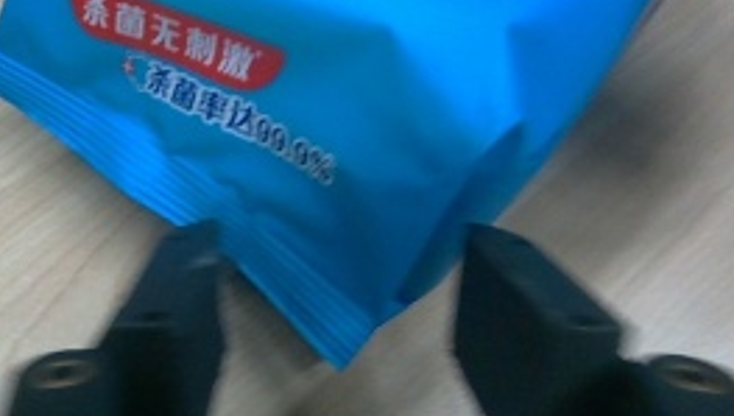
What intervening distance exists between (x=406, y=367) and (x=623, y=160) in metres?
0.088

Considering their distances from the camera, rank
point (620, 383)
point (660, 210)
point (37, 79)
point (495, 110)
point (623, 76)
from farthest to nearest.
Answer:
point (623, 76)
point (660, 210)
point (37, 79)
point (495, 110)
point (620, 383)

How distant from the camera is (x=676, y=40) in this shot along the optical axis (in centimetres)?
20.7

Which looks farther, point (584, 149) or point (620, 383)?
point (584, 149)

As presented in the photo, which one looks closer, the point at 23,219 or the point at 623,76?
the point at 23,219

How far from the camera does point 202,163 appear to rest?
0.107 metres

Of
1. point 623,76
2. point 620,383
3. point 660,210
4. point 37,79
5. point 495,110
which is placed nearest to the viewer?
point 620,383

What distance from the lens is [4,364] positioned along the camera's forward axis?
0.120 meters

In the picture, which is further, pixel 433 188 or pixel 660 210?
pixel 660 210

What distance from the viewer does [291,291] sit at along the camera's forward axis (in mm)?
102

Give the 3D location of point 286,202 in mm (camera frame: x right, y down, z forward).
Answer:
(-14, -1, 99)

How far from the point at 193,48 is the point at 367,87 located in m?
0.035

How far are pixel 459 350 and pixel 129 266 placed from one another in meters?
0.082

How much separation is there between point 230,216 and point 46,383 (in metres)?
0.050

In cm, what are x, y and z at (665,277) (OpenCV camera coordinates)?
(7.2, 1.7, 15.8)

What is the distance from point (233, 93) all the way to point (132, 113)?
20 millimetres

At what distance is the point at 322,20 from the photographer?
4.04 inches

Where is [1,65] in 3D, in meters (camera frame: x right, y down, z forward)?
(-0.080, -0.031, 0.124)

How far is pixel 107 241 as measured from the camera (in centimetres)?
14.1

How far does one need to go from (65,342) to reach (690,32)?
0.675 feet

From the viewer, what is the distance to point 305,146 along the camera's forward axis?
3.72 inches

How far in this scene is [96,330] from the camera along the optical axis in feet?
0.419

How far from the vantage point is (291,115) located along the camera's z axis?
0.098m
